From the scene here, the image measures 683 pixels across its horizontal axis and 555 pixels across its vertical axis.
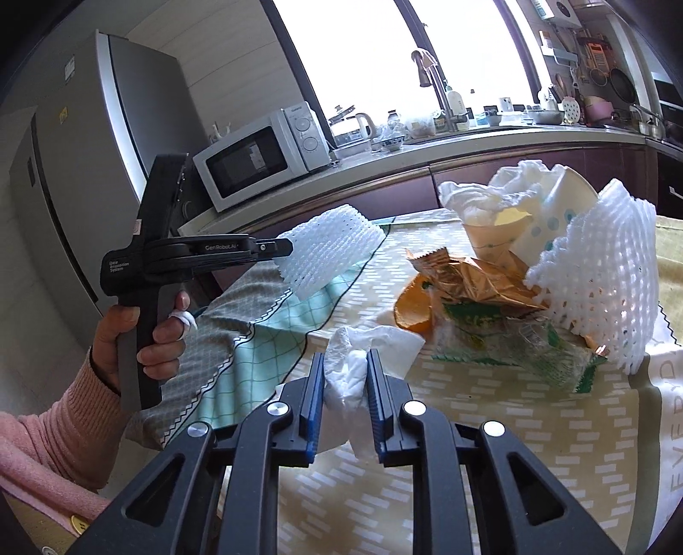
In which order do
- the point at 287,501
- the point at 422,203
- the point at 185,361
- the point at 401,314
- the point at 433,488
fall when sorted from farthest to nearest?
the point at 422,203 → the point at 185,361 → the point at 401,314 → the point at 287,501 → the point at 433,488

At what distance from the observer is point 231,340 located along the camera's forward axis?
0.283 m

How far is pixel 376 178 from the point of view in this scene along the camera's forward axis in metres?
0.643

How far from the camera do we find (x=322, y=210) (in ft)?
2.230

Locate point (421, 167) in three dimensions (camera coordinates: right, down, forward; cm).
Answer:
(21.1, -34.6, 62.6)

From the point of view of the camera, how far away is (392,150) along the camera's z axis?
2.392 ft

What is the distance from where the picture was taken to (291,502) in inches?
4.72

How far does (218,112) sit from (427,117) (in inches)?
38.43

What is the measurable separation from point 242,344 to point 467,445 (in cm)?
25.4

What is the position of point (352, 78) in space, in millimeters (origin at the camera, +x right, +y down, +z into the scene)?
(45, -1092, 981)

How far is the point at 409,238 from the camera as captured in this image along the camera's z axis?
1.173 ft

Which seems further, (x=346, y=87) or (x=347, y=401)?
(x=346, y=87)

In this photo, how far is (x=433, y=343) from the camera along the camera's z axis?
0.625 feet

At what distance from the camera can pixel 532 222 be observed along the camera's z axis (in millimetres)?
140

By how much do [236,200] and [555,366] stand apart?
0.965m

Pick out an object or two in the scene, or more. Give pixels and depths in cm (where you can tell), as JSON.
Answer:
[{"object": "crumpled white tissue", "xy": [376, 341], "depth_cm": 13.2}, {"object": "fridge", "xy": [86, 170]}, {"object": "foam net", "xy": [328, 252]}, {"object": "dotted paper cup", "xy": [550, 209], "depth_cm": 12.6}]

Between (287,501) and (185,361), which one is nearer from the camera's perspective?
(287,501)

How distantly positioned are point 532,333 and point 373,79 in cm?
140.0
